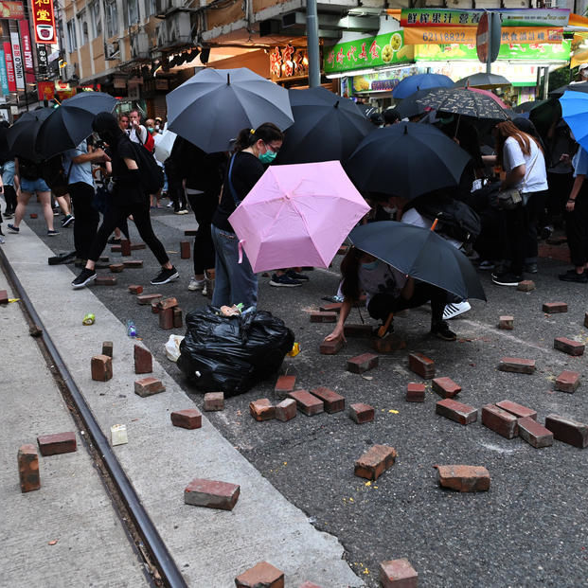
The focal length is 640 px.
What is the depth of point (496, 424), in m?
3.79
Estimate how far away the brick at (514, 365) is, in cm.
473.4
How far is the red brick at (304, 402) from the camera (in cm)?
409.4
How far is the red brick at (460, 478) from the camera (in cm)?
319.3
